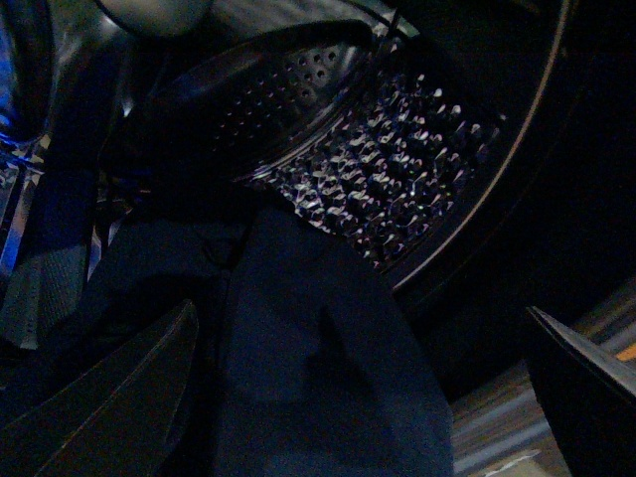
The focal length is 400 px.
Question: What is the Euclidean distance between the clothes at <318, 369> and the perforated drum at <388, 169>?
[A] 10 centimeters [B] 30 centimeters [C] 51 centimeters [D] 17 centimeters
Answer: B

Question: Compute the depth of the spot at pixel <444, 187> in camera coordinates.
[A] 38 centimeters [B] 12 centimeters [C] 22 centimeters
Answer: A

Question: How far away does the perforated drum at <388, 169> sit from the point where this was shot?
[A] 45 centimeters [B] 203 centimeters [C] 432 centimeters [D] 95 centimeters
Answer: A

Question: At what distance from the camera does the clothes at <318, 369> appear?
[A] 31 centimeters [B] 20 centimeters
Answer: B

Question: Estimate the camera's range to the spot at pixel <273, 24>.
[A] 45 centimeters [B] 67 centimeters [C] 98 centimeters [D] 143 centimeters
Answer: A

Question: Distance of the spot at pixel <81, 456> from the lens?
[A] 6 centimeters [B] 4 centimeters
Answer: A

